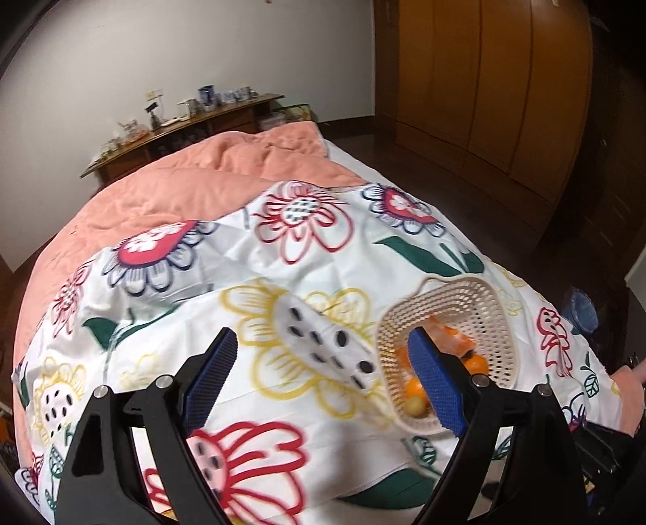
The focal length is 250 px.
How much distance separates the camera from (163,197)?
23.57 inches

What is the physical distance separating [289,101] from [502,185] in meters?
2.29

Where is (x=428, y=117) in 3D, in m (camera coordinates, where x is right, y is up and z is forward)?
(0.864, 1.175, 1.597)

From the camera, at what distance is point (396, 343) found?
0.981 ft

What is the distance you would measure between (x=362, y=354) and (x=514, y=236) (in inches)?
63.97

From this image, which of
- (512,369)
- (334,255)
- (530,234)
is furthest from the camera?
(530,234)

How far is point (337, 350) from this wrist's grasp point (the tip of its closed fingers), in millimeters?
181

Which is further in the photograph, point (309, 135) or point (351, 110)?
point (351, 110)

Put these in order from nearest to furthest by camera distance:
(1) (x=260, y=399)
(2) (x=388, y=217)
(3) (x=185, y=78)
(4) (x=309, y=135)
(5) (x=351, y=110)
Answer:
(1) (x=260, y=399)
(2) (x=388, y=217)
(4) (x=309, y=135)
(3) (x=185, y=78)
(5) (x=351, y=110)

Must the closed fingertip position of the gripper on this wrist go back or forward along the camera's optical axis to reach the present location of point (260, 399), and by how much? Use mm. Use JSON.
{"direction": "forward", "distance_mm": 56}

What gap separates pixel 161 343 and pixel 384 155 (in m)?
2.46

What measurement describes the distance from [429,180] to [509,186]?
72.2cm

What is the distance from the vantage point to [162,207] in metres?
0.60

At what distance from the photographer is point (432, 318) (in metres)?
0.30

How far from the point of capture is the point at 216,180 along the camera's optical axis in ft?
1.94

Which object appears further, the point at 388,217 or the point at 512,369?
the point at 388,217

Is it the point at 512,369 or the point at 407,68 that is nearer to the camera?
the point at 512,369

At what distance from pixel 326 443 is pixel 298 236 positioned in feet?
1.07

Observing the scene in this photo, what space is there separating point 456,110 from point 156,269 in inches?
76.54

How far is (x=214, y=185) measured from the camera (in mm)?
581

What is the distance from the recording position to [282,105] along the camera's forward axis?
7.624ft

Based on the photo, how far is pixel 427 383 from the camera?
87 mm

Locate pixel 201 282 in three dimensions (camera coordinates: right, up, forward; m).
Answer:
(-0.177, -0.027, 0.342)

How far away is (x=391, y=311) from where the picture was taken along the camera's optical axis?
0.27 m

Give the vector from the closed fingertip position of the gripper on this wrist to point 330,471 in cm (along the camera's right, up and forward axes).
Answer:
(0.8, -12.1, 0.9)

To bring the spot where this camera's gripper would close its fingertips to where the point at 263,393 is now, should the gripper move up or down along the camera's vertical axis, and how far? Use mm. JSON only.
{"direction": "down", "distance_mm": 77}

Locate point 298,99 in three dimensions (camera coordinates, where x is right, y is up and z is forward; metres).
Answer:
(-0.242, 1.873, 2.355)
